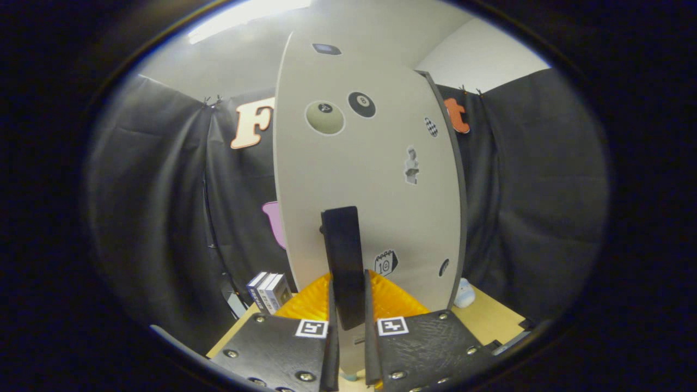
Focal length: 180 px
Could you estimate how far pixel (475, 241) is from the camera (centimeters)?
Pixel (475, 241) sits about 92.3 cm away.
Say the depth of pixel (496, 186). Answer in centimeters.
The depth is 89.1 cm.
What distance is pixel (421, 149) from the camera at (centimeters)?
The camera is 29.0 cm from pixel (421, 149).
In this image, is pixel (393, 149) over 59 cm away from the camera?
no
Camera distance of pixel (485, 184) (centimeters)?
I'd say 88.4 cm.
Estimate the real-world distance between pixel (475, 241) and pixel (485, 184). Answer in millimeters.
~417 mm
